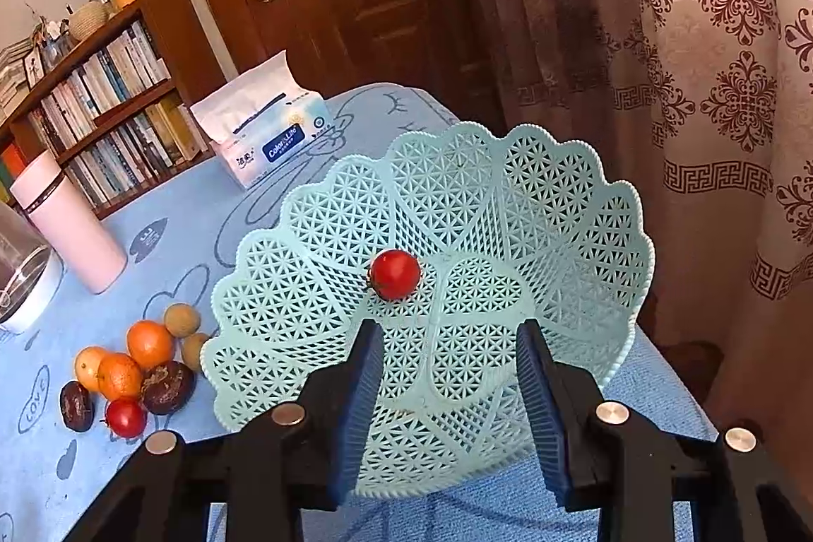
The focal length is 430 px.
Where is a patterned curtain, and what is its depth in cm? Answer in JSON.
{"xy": [804, 113], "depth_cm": 27.4}
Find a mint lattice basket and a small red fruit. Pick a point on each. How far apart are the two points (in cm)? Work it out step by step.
Mint lattice basket: pixel (324, 213), depth ~ 26.8 cm
Small red fruit: pixel (395, 274), depth ~ 23.4 cm
Offset across the image ~ 6.0 cm
Depth offset = 26.8 - 23.4 = 3.4 cm
Straight-line distance = sqrt(offset across the image**2 + depth offset**2) = sqrt(6.0**2 + 3.4**2) = 6.9 cm
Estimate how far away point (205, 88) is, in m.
1.105
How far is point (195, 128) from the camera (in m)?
1.141
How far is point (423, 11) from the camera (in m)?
1.171
